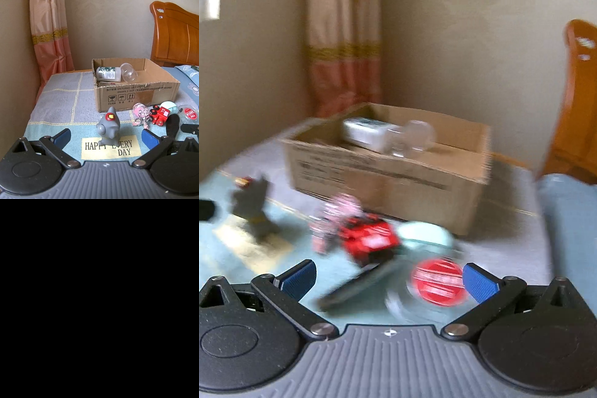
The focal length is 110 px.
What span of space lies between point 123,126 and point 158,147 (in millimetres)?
191

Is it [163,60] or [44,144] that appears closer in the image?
[44,144]

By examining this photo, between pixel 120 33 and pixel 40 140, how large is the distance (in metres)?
1.002

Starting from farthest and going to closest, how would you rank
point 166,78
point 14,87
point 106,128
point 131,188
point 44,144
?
point 14,87
point 166,78
point 106,128
point 44,144
point 131,188

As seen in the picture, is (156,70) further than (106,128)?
Yes

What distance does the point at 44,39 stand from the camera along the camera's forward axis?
0.534 meters

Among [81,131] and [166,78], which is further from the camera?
[166,78]

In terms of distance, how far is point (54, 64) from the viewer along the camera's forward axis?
657 mm

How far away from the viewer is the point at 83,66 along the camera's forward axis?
102.0 centimetres

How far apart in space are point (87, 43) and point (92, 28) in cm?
14.2

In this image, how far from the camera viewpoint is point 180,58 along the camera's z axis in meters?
0.787

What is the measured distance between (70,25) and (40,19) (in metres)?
0.383

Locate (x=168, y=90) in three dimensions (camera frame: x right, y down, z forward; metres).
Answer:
(0.194, -0.026, 0.282)

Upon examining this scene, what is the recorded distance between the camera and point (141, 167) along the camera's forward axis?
0.053 m

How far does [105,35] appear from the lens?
33.86 inches

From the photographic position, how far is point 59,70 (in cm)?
68.4

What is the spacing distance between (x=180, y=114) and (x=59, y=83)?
1.396ft

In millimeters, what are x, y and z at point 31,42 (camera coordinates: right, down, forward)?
(-429, -352, 550)

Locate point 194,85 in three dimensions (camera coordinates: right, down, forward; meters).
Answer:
(0.694, -0.112, 0.615)

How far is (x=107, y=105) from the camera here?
286mm

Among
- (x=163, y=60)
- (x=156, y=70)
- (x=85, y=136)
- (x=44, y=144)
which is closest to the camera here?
(x=44, y=144)

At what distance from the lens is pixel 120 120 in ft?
0.913

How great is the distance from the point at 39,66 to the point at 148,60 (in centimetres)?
66.3
